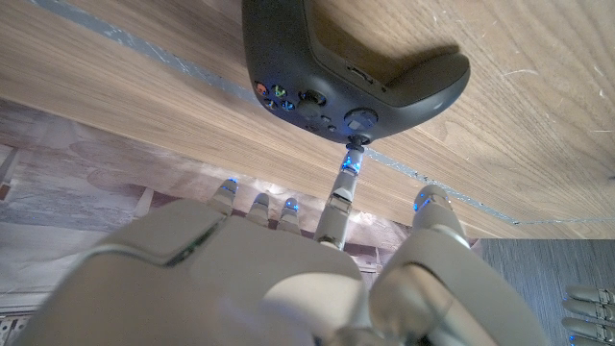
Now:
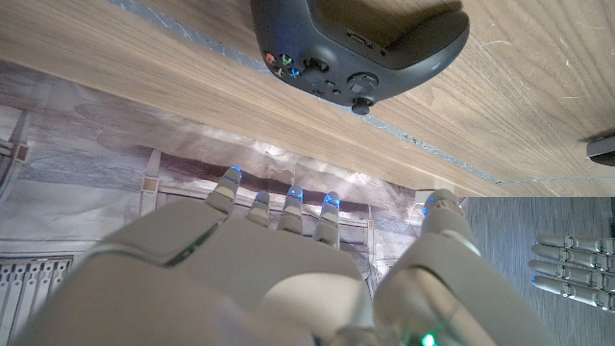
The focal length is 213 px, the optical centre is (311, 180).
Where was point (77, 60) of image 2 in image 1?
[75, 97]
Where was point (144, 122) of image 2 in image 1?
[140, 160]
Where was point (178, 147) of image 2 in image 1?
[172, 186]
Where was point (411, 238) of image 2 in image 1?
hidden
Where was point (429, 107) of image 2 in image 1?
[441, 142]
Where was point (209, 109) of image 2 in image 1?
[207, 146]
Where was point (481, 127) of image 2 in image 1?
[500, 164]
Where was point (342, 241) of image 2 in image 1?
hidden
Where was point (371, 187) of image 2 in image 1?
[377, 228]
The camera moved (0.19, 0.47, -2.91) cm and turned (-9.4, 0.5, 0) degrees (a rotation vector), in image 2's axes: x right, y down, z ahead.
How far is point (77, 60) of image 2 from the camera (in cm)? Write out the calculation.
In image 1: (75, 97)
Lens distortion: small, but non-square pixels can throw off triangulation
Depth by eye ≈ 28.6 cm
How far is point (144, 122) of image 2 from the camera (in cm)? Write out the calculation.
In image 1: (140, 160)
Lens distortion: small
Without the rotation = (140, 160) rotated by (9.4, -0.5, 0) degrees = (132, 124)
Disparity in x = 132 - 144 = -12 px
Pixels from centre = 132 - 311 = -179 px
Depth = (focal length * move right - pixels from centre * move ahead) / disparity = (213 * 0.19 - (-179) * (-2.91)) / (-12) = (40.47 - 520.89) / (-12) = -480.42 / (-12) = 40.0 cm
